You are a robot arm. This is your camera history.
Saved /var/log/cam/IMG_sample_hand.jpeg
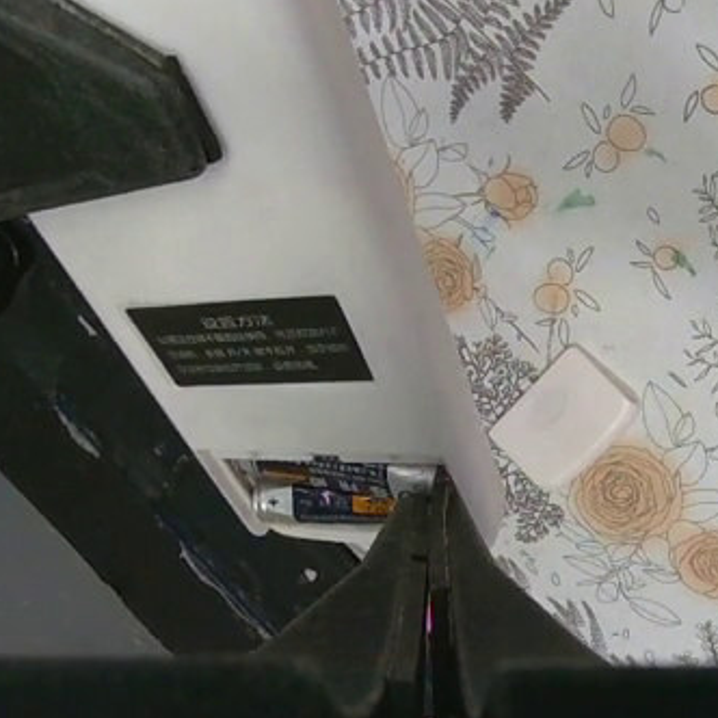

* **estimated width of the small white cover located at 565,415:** 1.4 inches
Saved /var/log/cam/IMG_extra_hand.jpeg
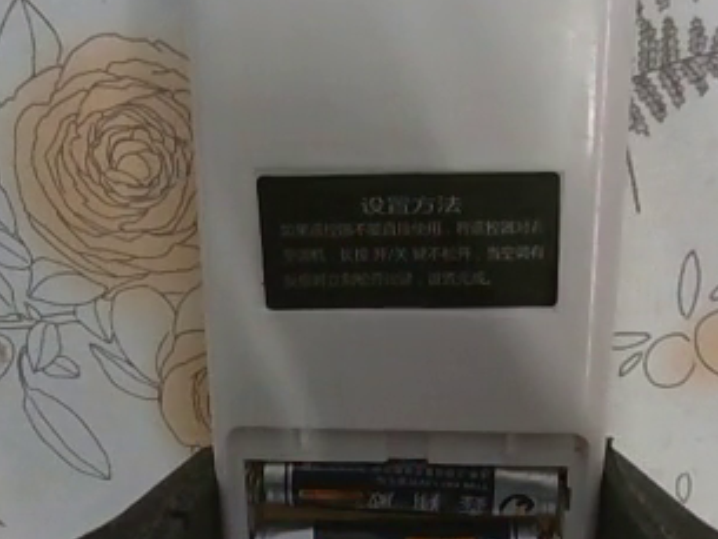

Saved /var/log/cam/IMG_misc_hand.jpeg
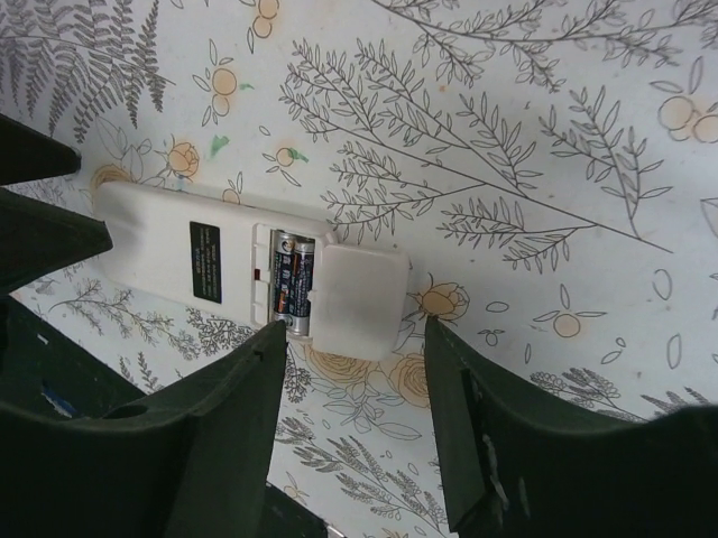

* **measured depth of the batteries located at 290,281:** 7.4 inches
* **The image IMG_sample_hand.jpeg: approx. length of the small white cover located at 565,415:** 1.9 inches
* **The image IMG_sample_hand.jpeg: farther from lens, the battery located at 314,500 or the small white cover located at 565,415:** The small white cover
